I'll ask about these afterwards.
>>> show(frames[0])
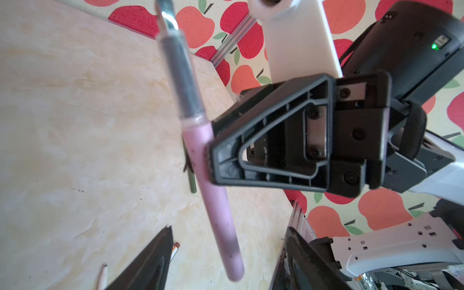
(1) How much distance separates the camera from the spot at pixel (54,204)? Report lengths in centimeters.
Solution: 19.4 cm.
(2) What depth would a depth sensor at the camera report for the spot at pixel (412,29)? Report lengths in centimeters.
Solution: 11.9 cm.
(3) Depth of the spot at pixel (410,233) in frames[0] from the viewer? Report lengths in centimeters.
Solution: 30.2 cm.
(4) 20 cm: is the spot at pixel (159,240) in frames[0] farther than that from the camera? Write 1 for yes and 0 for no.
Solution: 0
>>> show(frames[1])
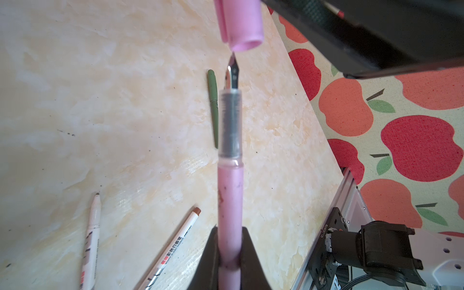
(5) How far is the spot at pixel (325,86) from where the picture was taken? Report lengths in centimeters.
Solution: 56.0 cm.
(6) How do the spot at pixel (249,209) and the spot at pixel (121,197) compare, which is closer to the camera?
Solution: The spot at pixel (121,197).
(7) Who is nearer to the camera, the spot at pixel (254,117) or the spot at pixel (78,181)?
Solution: The spot at pixel (78,181).
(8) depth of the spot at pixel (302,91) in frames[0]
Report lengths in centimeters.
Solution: 8.2 cm.
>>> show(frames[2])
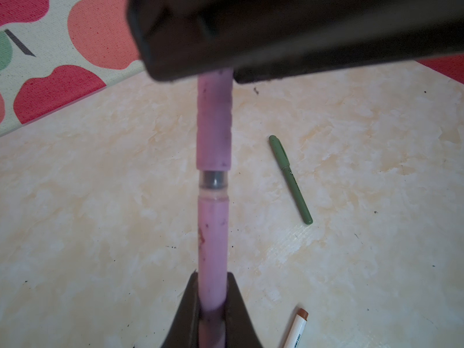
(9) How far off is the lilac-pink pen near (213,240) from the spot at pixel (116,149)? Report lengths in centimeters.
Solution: 32.5 cm.
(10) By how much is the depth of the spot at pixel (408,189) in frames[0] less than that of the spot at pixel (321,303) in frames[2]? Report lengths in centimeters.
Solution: 5.3 cm.
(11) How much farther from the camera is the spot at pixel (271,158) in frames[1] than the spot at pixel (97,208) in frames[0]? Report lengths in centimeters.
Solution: 12.8 cm.
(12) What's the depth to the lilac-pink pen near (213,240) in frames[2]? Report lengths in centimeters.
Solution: 7.0 cm.
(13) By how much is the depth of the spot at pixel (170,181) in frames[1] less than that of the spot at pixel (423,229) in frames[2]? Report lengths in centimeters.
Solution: 6.2 cm.
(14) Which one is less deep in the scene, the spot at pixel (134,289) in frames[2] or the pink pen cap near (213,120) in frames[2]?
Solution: The pink pen cap near (213,120) in frames[2].
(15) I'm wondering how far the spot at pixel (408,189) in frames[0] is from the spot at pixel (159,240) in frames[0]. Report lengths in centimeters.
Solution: 25.6 cm.
